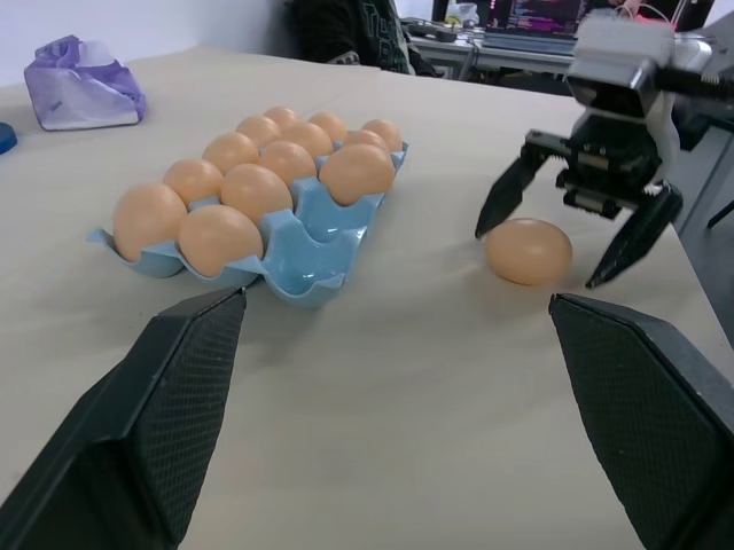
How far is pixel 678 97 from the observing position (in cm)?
24.4

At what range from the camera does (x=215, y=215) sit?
213mm

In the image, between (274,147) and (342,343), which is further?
(274,147)

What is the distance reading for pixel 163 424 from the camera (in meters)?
0.06

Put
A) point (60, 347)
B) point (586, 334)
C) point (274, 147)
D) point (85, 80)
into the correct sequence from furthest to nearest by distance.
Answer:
point (85, 80) → point (274, 147) → point (60, 347) → point (586, 334)

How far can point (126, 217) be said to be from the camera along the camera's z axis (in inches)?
8.59

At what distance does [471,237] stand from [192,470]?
10.42 inches

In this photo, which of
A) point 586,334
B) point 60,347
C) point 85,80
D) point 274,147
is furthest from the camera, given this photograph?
point 85,80

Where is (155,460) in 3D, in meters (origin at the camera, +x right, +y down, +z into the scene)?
(-0.028, 0.025, 0.061)

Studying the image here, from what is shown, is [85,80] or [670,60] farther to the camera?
[85,80]

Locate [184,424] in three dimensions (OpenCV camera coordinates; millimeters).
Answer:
(-28, 23, 69)

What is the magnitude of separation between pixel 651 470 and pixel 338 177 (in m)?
0.23

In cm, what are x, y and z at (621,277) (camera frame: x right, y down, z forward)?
(16.0, 0.0, 28.2)

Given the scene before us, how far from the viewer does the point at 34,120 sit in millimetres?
479

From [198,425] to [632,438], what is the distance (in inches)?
2.76

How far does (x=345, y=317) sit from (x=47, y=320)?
0.15 m

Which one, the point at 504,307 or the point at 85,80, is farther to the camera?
the point at 85,80

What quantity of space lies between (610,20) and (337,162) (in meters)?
0.16

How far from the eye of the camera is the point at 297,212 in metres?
0.26

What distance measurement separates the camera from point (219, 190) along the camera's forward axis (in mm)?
254

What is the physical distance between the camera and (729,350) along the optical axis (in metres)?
0.23

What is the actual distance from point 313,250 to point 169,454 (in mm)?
170

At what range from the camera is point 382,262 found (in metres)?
0.28
